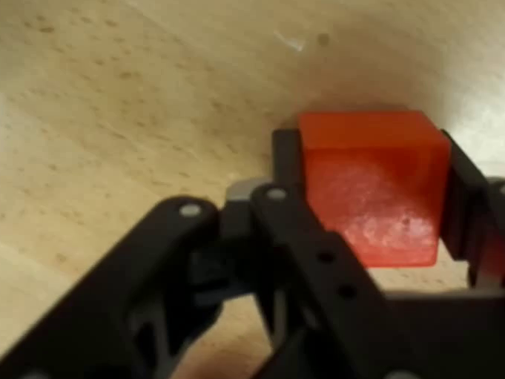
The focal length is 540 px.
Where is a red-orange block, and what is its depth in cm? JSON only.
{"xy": [374, 152], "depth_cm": 13.7}
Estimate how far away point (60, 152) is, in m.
0.161
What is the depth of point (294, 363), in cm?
8.0
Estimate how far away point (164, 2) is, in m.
0.146
